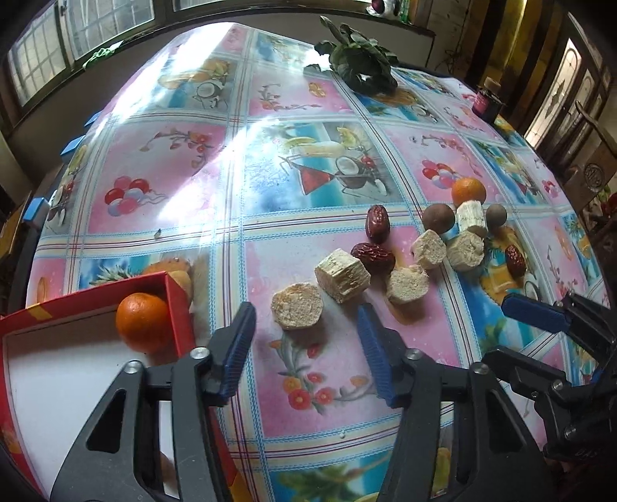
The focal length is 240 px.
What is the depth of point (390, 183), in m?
0.19
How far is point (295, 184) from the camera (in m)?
0.18
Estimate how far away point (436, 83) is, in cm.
38.3
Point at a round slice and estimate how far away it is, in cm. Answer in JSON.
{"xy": [296, 307], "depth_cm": 12.3}
